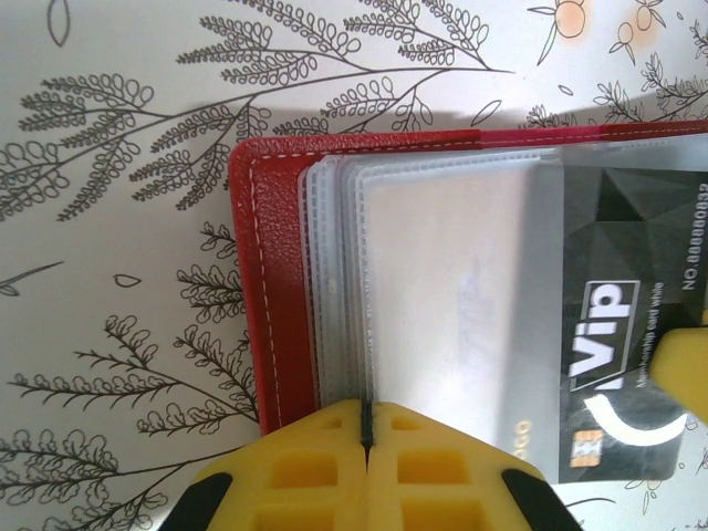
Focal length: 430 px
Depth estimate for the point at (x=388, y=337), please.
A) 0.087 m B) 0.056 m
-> A
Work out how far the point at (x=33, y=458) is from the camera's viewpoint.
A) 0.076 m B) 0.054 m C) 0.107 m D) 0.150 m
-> A
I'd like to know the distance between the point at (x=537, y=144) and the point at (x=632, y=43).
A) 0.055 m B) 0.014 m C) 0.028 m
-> A
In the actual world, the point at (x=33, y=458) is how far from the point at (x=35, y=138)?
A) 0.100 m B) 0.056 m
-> B
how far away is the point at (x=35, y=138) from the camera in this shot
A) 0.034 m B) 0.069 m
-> B
